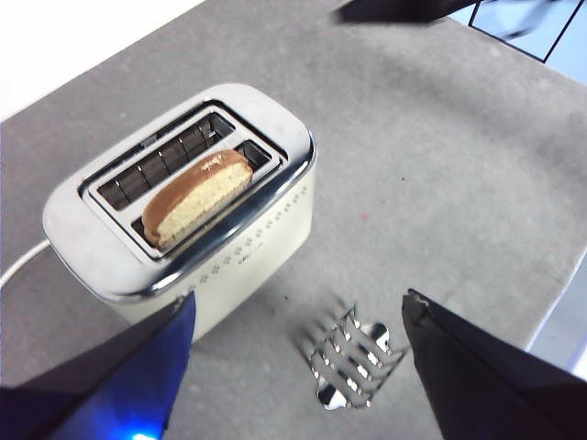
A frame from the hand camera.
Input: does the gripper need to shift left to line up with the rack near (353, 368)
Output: No.
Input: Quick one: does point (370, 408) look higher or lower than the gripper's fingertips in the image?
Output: Lower.
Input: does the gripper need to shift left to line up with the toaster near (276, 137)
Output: Yes.
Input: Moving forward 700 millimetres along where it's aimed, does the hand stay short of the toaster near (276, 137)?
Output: No.
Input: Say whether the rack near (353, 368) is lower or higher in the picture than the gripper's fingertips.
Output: Lower.
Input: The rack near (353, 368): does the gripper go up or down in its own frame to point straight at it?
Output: Down.
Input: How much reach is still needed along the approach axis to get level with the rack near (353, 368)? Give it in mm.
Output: Approximately 275 millimetres.
